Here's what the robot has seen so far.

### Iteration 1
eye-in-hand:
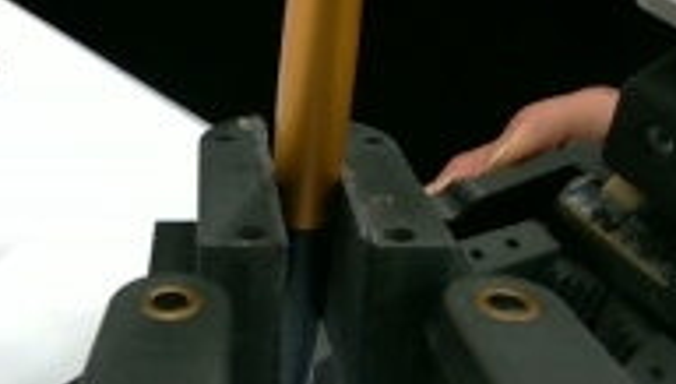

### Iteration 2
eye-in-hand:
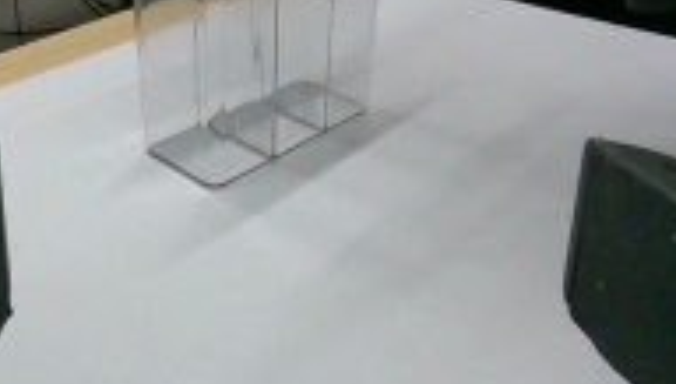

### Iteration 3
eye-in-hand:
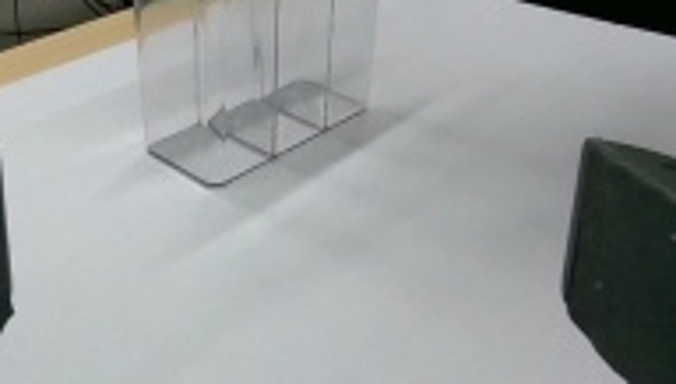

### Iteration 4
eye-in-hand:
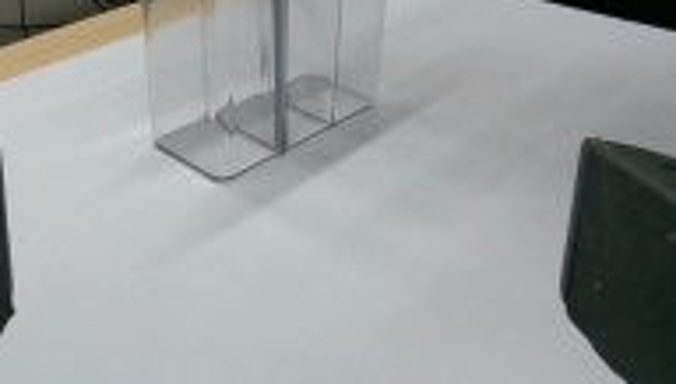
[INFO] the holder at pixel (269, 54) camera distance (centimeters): 36.2
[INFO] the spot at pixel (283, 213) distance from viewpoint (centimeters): 36.2
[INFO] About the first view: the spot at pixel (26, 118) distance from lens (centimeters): 41.9
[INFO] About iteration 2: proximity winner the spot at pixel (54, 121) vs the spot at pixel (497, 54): spot at pixel (54, 121)
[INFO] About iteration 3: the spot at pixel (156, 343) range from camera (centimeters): 28.8
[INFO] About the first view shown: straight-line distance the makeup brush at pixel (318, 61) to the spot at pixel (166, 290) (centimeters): 3.0
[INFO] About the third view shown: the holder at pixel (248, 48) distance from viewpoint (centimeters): 35.2
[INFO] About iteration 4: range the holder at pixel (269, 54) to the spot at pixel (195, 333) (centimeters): 14.1
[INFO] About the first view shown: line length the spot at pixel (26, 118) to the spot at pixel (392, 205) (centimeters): 38.5
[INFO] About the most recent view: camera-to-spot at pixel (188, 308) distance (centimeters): 30.2
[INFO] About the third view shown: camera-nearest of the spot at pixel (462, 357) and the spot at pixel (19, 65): spot at pixel (462, 357)
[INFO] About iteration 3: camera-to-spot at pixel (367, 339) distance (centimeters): 30.0
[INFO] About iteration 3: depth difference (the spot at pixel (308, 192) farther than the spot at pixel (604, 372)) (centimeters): 8.5
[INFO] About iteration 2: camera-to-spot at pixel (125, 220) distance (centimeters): 35.2
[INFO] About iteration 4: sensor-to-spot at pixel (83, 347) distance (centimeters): 28.0
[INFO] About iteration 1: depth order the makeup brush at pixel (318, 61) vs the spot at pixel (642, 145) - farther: spot at pixel (642, 145)
